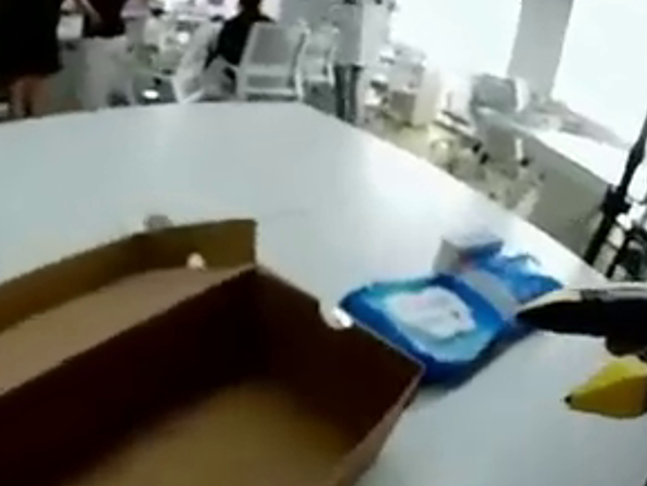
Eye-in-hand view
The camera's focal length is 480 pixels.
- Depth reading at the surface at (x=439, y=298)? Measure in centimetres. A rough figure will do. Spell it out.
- Forty-nine centimetres.
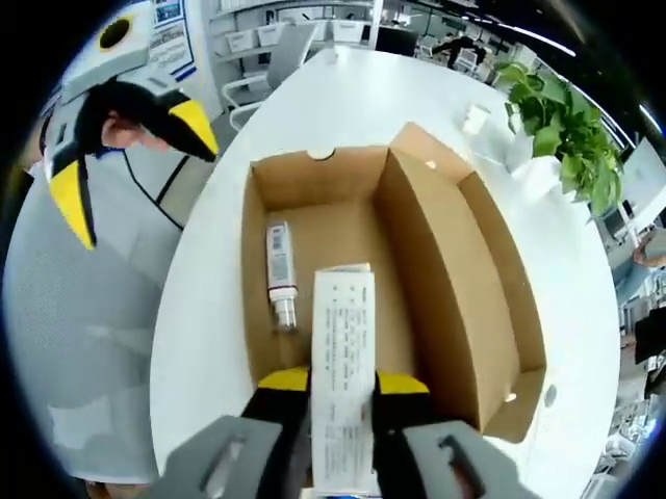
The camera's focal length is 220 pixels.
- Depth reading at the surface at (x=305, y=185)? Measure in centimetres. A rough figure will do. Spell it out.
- Twenty-four centimetres.
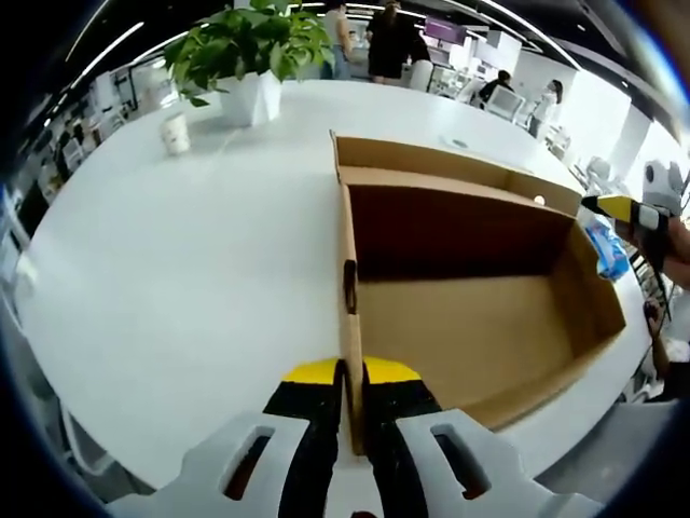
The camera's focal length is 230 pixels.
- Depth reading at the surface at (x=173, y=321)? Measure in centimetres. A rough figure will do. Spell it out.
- Sixteen centimetres.
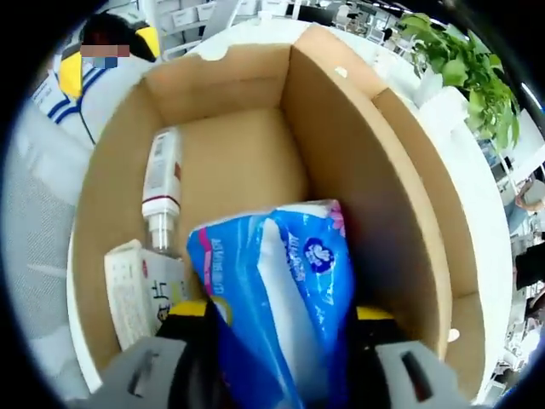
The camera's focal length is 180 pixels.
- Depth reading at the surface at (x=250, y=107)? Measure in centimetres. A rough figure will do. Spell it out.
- Eighteen centimetres.
